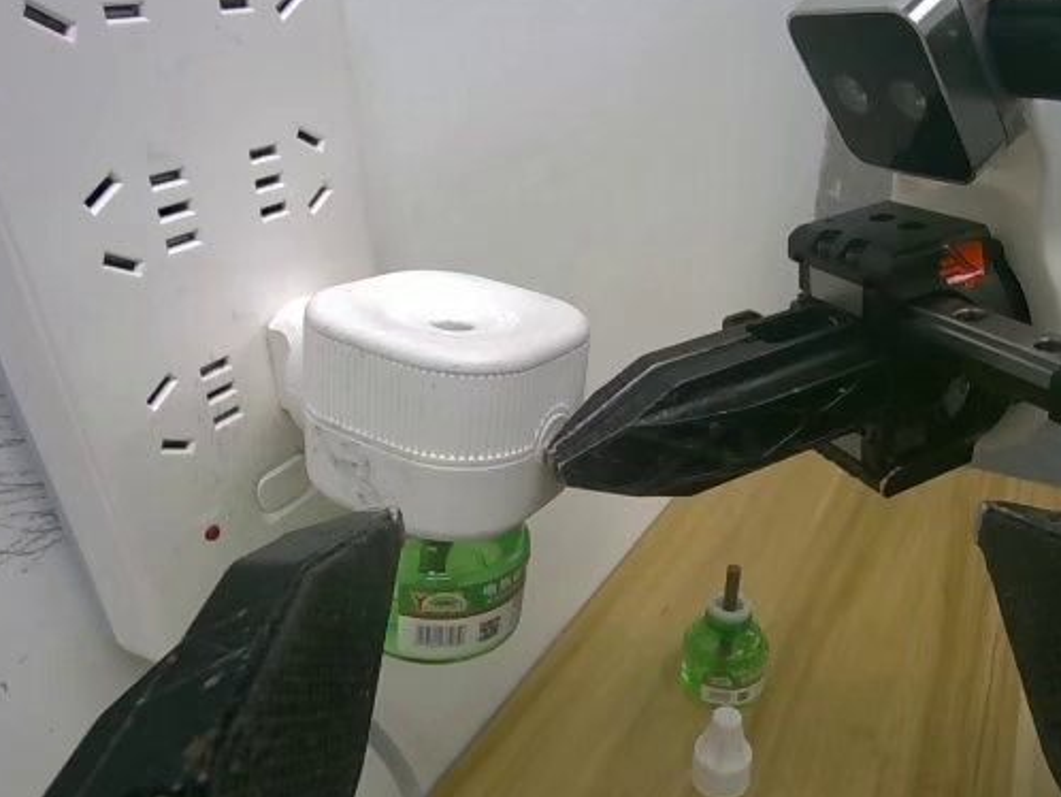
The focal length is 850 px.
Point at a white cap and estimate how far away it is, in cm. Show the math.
Location: (723, 751)
Opposite edges: (693, 751), (750, 756)
Apparent size = sqrt((750 - 693)^2 + (756 - 751)^2) = 57 px
True size: about 2.5 cm
Depth = focal length * true size / apparent size = 850 * 2.5 / 57 = 37.3 cm
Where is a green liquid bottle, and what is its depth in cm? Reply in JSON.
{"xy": [454, 591], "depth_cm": 18.0}
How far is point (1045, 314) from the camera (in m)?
0.189
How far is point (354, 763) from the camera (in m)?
0.084
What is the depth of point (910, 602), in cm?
49.2
